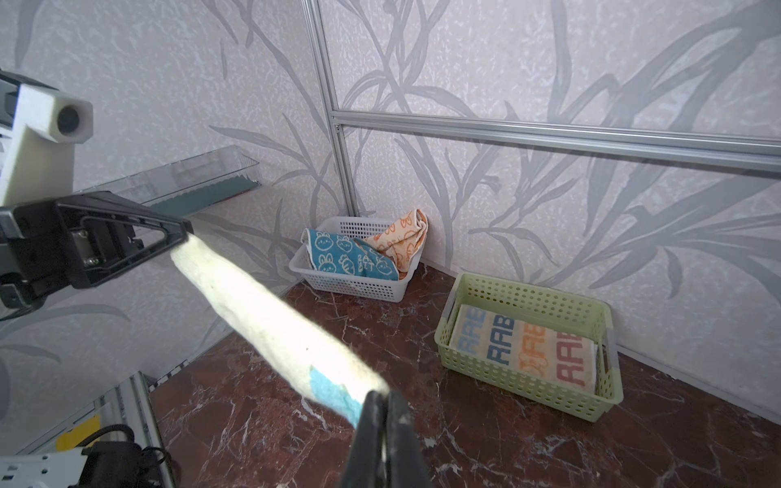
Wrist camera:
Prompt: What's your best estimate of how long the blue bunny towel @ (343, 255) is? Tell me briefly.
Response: I make the blue bunny towel @ (343, 255) about 246 mm.

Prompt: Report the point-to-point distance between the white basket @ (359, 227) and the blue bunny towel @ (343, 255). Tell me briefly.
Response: Close to 175 mm.

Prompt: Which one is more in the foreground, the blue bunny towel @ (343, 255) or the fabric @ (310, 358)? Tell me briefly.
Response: It looks like the fabric is nearer.

